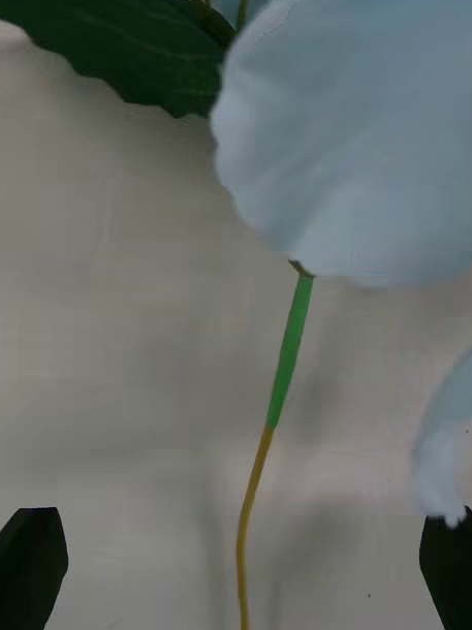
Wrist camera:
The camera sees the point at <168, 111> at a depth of twelve centimetres.
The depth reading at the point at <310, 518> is fourteen centimetres.
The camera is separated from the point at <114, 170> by twelve centimetres.
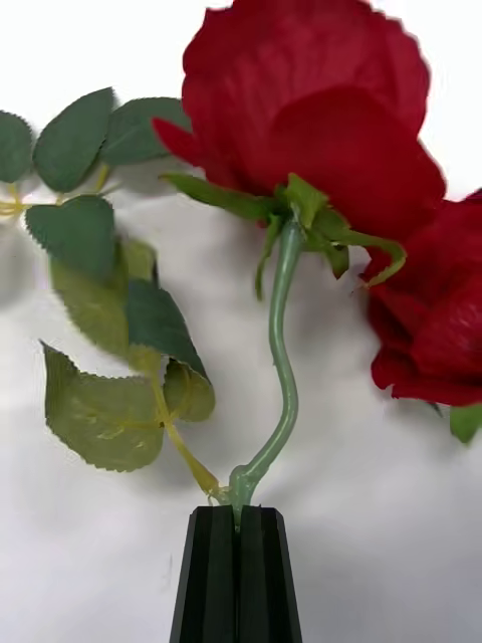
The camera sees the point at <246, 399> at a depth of sixteen centimetres.
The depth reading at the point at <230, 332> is seventeen centimetres.
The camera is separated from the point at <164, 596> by fourteen centimetres.
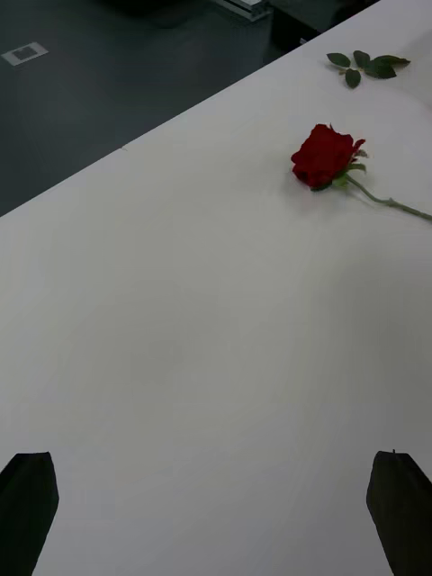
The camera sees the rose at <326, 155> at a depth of forty-four centimetres.
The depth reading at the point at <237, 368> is thirty-five centimetres.
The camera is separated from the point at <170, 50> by two hundred three centimetres.
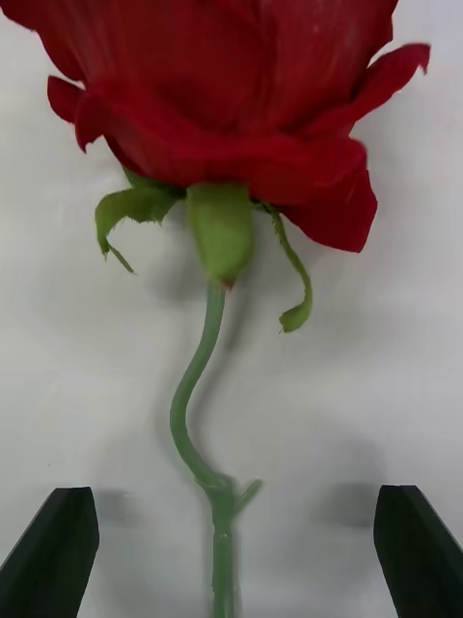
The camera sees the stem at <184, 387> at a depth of eleven centimetres.
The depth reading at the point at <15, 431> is eleven centimetres.
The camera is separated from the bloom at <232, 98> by seven centimetres.
